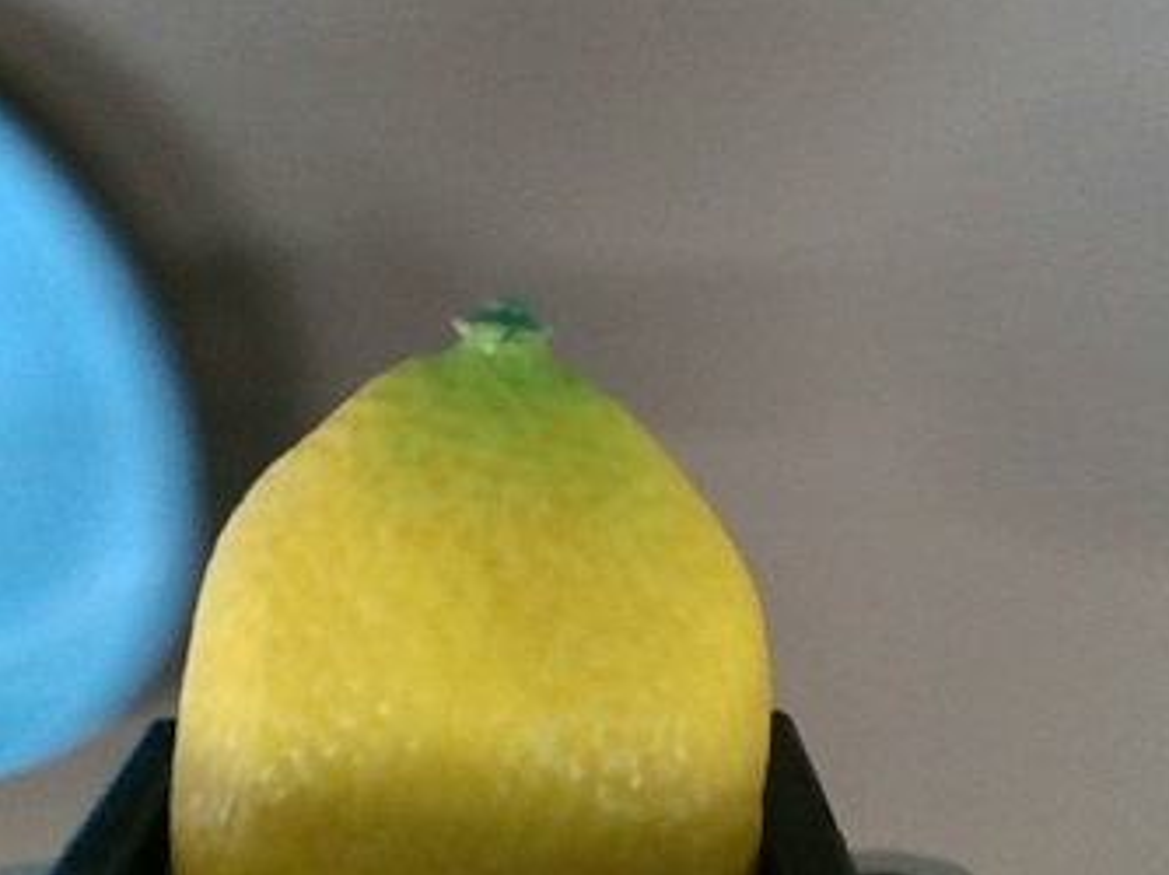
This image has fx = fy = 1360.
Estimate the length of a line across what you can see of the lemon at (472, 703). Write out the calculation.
Real size ≈ 5.3 cm
Edge pixels: (180, 703), (768, 703)
Size in the image = 768 - 180 = 588 px
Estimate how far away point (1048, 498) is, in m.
0.27
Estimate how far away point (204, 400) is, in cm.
29.8
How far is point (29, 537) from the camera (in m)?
0.31
